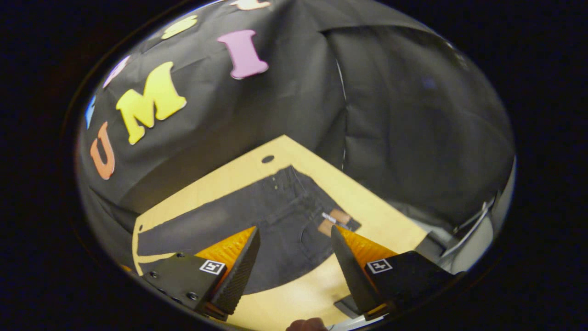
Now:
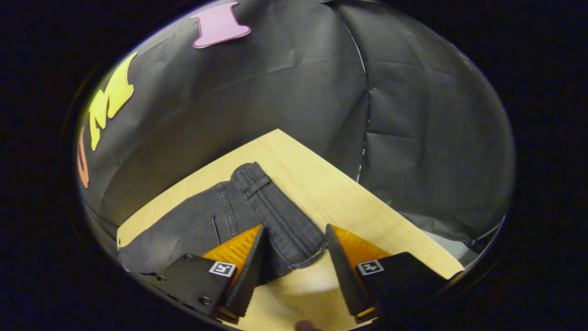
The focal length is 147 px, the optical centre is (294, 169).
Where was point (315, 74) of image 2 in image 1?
[310, 99]
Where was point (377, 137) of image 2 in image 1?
[354, 140]
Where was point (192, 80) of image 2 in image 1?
[230, 102]
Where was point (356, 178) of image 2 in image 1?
[339, 168]
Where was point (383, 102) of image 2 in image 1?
[356, 115]
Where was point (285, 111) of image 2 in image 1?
[290, 124]
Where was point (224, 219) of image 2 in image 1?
[274, 180]
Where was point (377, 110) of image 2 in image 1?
[352, 120]
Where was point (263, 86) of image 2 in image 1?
[277, 108]
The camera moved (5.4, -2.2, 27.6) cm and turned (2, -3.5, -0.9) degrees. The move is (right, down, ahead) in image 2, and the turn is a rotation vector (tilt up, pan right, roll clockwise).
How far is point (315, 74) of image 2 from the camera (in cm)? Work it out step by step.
In image 1: (310, 99)
Lens distortion: too large to triangulate
Estimated depth: about 37.7 cm
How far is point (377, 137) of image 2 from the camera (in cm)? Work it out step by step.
In image 1: (354, 140)
Lens distortion: too large to triangulate
Estimated depth: about 53.4 cm
